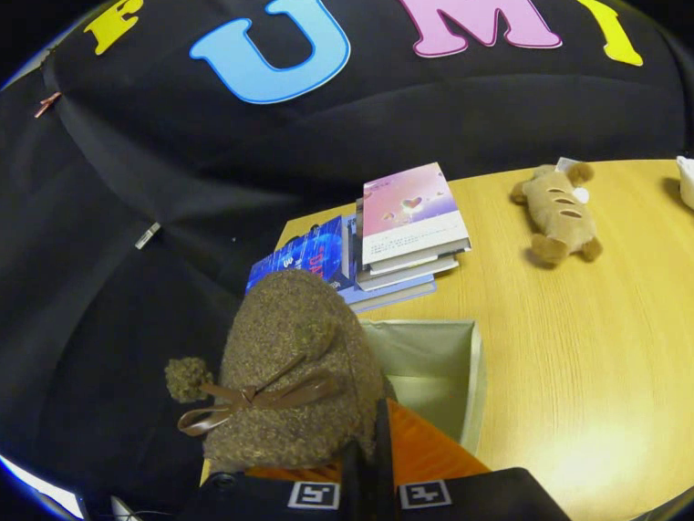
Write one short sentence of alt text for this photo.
A gripper with orange fingers is at a wooden table with books, a plush toy, a pale bin and a fuzzy brown item with a bow.

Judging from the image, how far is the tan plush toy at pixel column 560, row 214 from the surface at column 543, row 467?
39.8 centimeters

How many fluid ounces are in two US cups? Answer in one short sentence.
Two US cups contain 16 US fluid ounces.

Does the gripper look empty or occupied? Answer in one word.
Occupied

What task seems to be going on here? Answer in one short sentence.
The gripper seems to be moving a fuzzy brown item into or out of a pale fabric bin.

